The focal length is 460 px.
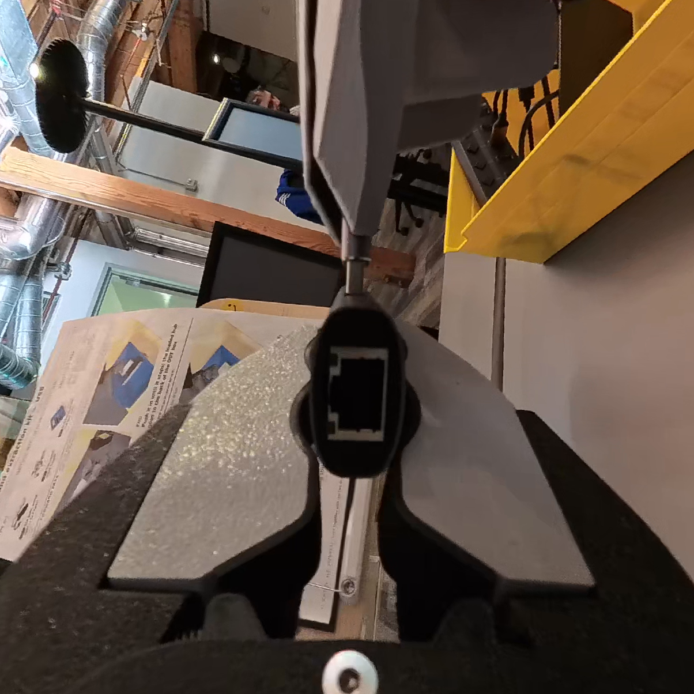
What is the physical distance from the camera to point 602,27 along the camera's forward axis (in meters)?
0.383

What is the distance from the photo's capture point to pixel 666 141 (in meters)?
0.310

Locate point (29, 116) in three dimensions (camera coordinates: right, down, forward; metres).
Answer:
(-2.026, -1.467, 3.064)

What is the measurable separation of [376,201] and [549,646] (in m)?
0.092

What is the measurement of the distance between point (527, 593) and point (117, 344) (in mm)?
562

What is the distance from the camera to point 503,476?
7.8 cm

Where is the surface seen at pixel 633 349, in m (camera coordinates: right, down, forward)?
(0.206, 0.003, 0.327)

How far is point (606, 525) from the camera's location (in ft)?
0.229

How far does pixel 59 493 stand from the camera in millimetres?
483

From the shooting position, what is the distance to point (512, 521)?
0.231 ft

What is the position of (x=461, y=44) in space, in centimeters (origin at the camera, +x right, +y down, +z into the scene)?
(2.6, -6.8, 10.5)

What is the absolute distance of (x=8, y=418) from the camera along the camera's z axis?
3.017m

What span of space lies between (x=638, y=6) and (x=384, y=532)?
51.6 centimetres

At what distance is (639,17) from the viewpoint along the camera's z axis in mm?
396

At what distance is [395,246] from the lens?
4.081m
